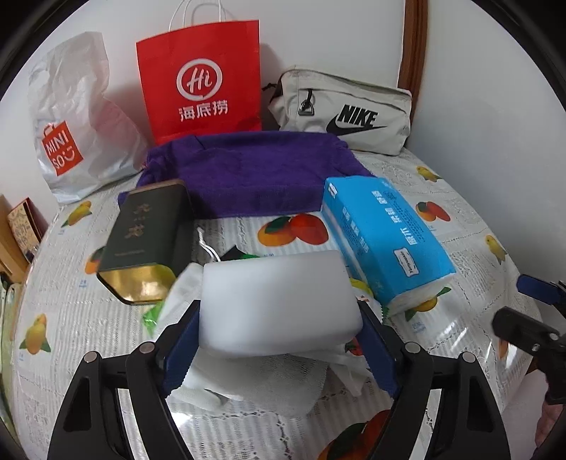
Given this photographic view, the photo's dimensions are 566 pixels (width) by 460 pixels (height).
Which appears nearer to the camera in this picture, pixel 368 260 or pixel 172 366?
pixel 172 366

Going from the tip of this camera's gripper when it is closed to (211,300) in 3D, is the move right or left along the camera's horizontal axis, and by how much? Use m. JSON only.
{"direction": "left", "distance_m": 0.034}

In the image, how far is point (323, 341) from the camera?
0.095 m

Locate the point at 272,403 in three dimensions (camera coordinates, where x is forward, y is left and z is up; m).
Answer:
(0.109, 0.004, -0.097)

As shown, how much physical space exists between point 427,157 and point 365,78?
1.039 ft

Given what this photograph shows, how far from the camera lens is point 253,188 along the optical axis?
0.252 m

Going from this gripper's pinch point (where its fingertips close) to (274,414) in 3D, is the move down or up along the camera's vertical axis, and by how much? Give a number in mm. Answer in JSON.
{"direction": "down", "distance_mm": 93}

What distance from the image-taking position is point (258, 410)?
0.427 ft

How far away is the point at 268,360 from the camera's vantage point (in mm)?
119

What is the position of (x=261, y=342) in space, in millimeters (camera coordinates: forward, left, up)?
(91, 8, -44)

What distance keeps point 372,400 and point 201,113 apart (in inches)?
19.22

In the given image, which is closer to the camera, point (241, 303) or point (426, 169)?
point (241, 303)

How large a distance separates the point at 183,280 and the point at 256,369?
0.280ft

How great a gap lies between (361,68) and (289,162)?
0.434 meters

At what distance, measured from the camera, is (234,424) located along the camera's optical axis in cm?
12.1

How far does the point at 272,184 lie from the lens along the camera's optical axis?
1.029 feet

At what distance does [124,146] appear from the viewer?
0.299m

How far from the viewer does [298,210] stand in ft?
0.899

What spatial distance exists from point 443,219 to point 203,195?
371mm

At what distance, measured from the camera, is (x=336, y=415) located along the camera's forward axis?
5.00 inches

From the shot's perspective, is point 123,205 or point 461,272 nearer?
point 123,205

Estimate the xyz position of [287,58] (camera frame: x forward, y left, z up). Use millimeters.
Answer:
(388, -19, 462)

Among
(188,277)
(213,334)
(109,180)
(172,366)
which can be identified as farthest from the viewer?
(109,180)

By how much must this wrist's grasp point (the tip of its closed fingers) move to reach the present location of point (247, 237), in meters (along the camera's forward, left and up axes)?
(0.118, 0.037, 0.045)

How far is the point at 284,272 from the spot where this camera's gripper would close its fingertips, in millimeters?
28

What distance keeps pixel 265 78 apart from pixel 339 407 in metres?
0.613

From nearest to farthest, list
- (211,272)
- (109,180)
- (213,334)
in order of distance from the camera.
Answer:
(213,334) < (211,272) < (109,180)
